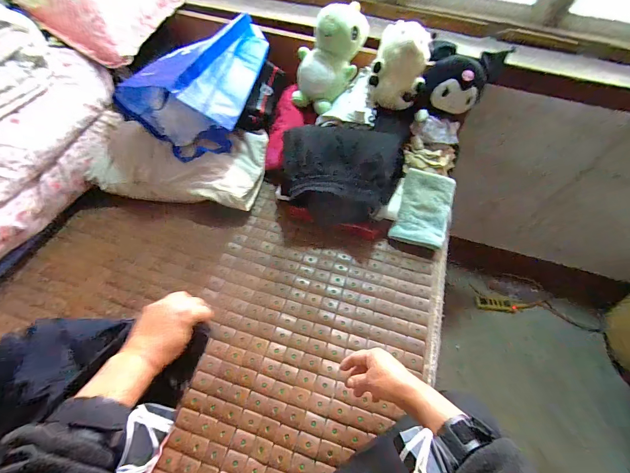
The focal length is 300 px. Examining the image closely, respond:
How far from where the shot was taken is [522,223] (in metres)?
1.316

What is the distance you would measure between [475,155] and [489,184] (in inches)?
5.66

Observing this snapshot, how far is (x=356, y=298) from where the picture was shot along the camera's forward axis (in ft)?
2.159

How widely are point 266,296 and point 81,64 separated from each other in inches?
27.92

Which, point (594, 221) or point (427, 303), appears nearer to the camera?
point (427, 303)

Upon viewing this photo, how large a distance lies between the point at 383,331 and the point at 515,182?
0.997 meters

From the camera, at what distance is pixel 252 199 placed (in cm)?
77.7

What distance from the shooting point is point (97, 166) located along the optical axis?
758 millimetres

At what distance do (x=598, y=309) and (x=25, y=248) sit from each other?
1.975 meters

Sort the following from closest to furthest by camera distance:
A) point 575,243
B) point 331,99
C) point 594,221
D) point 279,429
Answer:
1. point 279,429
2. point 331,99
3. point 594,221
4. point 575,243

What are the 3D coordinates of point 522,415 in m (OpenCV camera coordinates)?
(0.826, 0.713, 1.195)

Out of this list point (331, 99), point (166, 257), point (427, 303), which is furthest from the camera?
point (331, 99)

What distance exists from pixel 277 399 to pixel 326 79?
29.73 inches

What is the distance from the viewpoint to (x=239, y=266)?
708mm

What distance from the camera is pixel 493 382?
1.275 metres

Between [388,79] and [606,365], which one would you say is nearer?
[388,79]

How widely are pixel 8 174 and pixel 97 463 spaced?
0.625 metres

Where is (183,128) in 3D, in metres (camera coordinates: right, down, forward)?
(-0.309, -0.254, 0.708)

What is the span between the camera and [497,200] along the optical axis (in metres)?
1.328

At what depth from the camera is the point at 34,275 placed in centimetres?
69.9

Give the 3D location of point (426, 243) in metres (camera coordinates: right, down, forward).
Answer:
(0.268, 0.016, 0.718)

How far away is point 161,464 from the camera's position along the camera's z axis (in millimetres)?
502

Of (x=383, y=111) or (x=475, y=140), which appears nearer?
(x=383, y=111)
